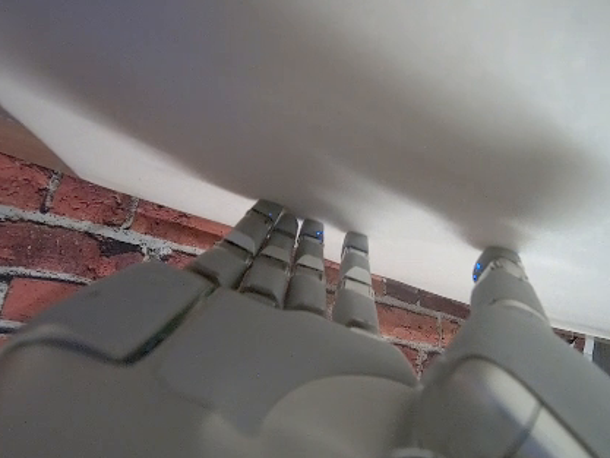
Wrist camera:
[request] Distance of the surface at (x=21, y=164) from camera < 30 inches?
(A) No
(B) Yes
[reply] B
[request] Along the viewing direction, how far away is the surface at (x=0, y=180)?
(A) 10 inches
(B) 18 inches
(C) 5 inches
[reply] B
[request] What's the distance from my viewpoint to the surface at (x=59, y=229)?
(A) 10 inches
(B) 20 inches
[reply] B
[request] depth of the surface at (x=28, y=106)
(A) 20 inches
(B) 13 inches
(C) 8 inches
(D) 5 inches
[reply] D
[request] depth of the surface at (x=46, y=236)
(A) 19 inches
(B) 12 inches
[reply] A
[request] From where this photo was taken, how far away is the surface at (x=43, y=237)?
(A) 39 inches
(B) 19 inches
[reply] B
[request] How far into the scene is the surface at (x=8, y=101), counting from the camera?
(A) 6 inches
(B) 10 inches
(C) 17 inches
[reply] A
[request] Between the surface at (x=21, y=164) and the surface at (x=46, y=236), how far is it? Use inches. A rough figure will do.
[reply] 4 inches
